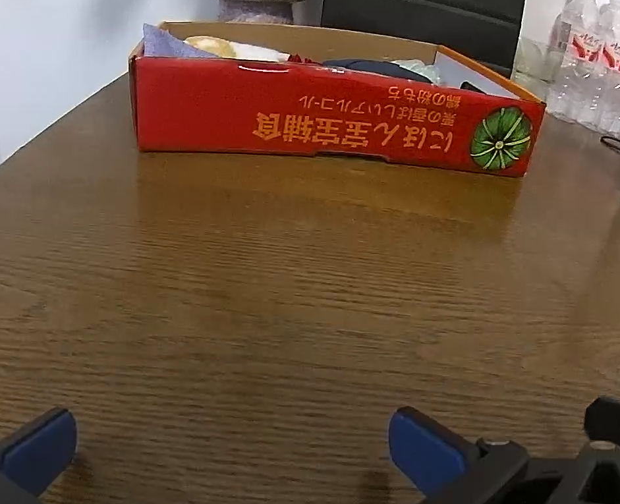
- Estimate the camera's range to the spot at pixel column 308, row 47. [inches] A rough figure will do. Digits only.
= 20
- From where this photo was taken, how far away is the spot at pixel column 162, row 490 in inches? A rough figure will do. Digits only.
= 5
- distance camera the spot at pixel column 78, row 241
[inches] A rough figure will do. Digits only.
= 9
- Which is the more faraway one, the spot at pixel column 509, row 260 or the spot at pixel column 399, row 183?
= spot at pixel column 399, row 183
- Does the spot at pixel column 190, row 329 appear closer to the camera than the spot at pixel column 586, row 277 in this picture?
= yes
